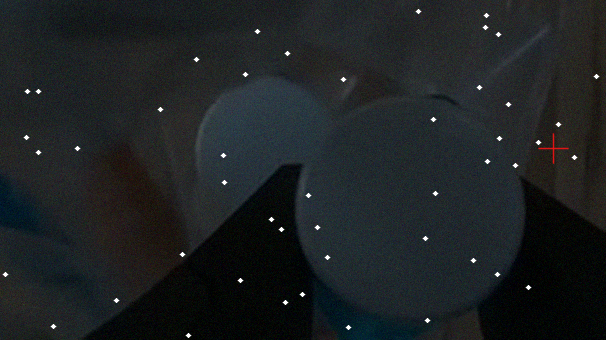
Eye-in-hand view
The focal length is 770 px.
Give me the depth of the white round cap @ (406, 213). Maybe 0.078 m.
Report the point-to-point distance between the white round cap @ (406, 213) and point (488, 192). About 0.009 m, straight-line.
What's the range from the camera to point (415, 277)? 0.077 m.
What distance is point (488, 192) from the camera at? 0.078 m.
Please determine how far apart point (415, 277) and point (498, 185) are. It's about 0.013 m.
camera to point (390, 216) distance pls Maybe 0.078 m.
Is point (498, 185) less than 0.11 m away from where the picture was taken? yes
